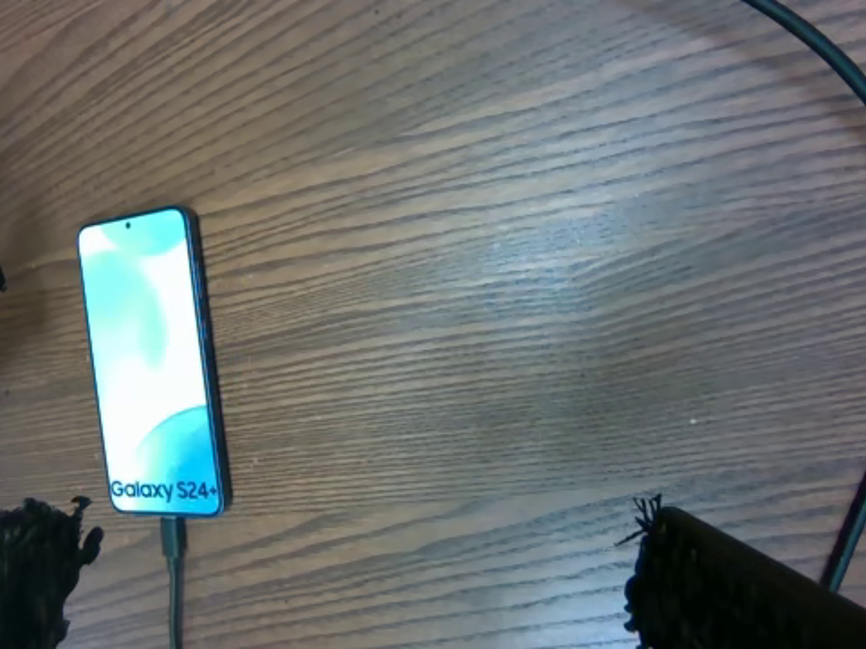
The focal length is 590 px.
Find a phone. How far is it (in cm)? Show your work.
Pixel: (141, 260)
Opposite edges: (135, 214), (171, 515)
Span in pixels = √((171 − 135)² + (515 − 214)²) = 303 px
Physical span ≈ 15.6 cm
Distance = focal length × physical span ÷ span in pixels = 590 × 15.6 ÷ 303 = 30.4 cm
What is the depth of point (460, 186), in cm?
24.9
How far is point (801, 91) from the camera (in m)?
0.205
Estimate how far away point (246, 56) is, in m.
0.280
